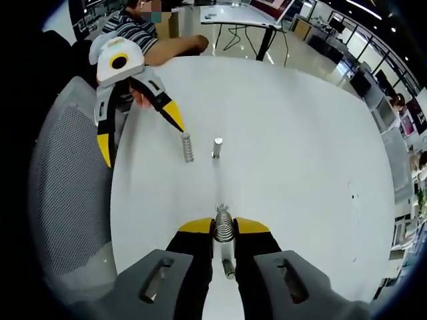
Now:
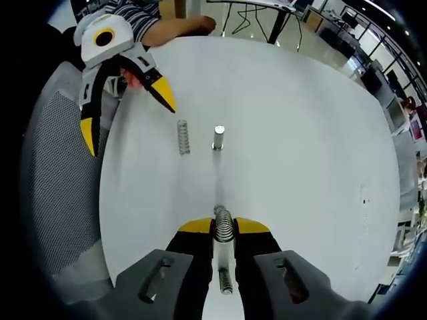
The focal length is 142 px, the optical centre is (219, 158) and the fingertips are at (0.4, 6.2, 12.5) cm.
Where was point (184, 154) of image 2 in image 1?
[188, 162]
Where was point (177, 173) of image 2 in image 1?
[183, 178]
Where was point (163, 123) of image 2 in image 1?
[168, 136]
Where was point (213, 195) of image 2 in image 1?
[213, 198]
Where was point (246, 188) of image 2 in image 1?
[242, 190]
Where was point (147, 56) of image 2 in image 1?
[157, 80]
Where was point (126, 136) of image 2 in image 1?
[135, 148]
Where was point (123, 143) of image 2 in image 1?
[132, 154]
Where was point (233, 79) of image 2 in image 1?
[228, 96]
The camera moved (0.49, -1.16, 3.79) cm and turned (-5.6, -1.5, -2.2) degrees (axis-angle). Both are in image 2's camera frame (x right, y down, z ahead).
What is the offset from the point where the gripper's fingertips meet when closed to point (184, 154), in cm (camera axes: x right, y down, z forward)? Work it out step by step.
Match in image 1: (188, 162)
Lens distortion: small
Without the rotation = (188, 162) rotated by (5.6, 1.5, 2.2) degrees = (192, 147)
Disparity in x = 192 - 184 = 8 px, too small to triangulate
Estimated depth: about 20.6 cm
Right of the camera = (x - centre x) * depth / focal length = (184 - 219) * 20.6 / 142 = -5.1 cm
Down from the camera = (y - centre y) * depth / focal length = (154 - 158) * 20.6 / 142 = -0.6 cm
From the fingertips = (right, down, depth) - fingertips = (-5.1, -0.6, 20.6) - (0.4, 6.2, 12.5) = (-5.5, -6.8, 8.1) cm
Between the fingers? no
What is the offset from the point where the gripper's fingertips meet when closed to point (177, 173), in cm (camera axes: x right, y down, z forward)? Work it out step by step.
Match in image 1: (183, 178)
Lens distortion: small
Without the rotation = (183, 178) rotated by (5.6, 1.5, 2.2) degrees = (187, 163)
Disparity in x = 187 - 177 = 10 px
Pixels from centre = 187 - 219 = -32 px
Depth = (focal length * move right - pixels from centre * move ahead) / disparity = (142 * 0.49 - (-32) * 3.79) / 10 = (69.58 - (-121.28)) / 10 = 190.86 / 10 = 19.1 cm
Right of the camera: about -5.8 cm
Down from the camera: about 2.1 cm
From the fingertips = (right, down, depth) - fingertips = (-5.8, 2.1, 19.1) - (0.4, 6.2, 12.5) = (-6.2, -4.1, 6.6) cm
Between the fingers? no
